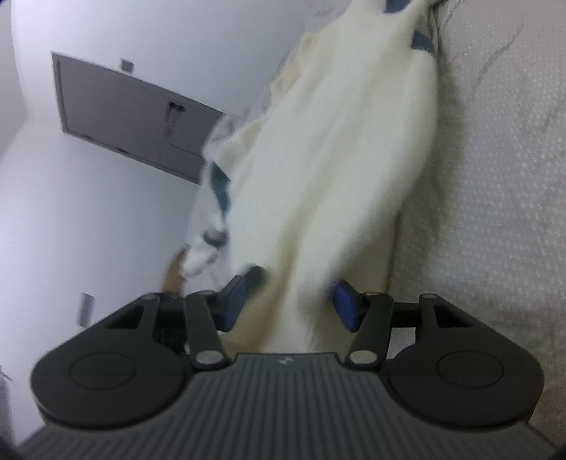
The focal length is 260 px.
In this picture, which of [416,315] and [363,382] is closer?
[363,382]

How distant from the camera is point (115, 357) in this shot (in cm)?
5.0

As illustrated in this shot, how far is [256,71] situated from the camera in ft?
4.194

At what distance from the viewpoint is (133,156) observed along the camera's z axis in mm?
2098

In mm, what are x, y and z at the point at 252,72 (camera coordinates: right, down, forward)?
(-208, -850, 1291)

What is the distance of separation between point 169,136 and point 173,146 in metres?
0.120

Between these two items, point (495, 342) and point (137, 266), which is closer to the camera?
point (495, 342)

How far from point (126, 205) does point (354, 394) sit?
8.110 feet

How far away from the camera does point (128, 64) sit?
119.2cm

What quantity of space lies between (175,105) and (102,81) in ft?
2.057

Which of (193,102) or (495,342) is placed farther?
(193,102)

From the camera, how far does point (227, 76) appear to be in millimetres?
1327

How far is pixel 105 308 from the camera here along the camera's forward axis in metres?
1.658

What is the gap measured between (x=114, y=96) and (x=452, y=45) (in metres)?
2.054

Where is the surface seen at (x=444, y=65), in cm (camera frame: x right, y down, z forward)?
(14.5, -14.7, 17.8)

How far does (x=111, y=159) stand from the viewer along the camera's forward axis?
2.032 m

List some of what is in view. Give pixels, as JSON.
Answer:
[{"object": "sweater", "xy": [340, 170]}]

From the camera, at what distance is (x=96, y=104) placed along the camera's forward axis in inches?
58.28
